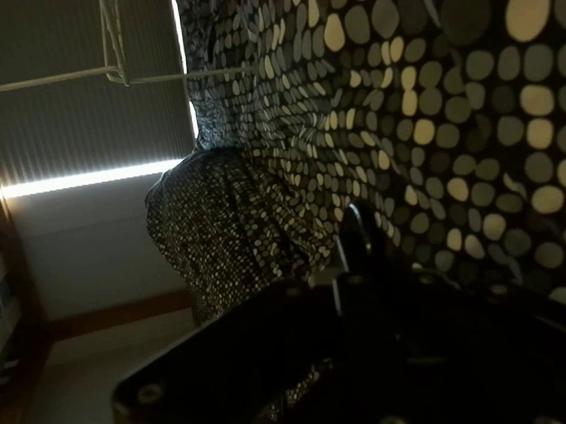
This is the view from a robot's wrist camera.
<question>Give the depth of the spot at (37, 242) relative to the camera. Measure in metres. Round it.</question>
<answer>About 1.62 metres</answer>
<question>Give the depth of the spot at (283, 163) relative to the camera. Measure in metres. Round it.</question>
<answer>About 0.49 metres</answer>
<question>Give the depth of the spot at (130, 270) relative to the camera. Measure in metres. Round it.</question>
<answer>About 1.78 metres</answer>
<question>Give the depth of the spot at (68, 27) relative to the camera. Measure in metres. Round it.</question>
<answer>About 1.42 metres</answer>
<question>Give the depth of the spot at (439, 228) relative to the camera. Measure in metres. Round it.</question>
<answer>About 0.21 metres</answer>
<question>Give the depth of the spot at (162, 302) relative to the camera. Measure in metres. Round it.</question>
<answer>About 1.86 metres</answer>
